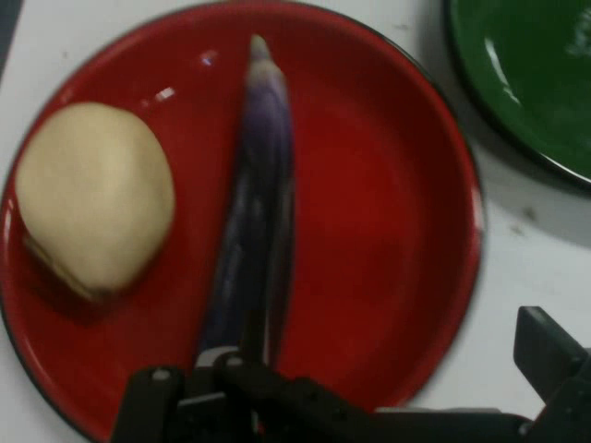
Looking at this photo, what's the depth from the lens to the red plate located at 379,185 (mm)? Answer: Approximately 301 millimeters
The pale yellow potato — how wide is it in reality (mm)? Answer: Approximately 86 millimeters
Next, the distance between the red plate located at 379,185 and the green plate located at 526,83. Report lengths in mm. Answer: Approximately 97 millimeters
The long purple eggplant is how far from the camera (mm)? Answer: Approximately 278 millimeters
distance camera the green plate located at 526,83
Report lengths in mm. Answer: Approximately 304 millimeters
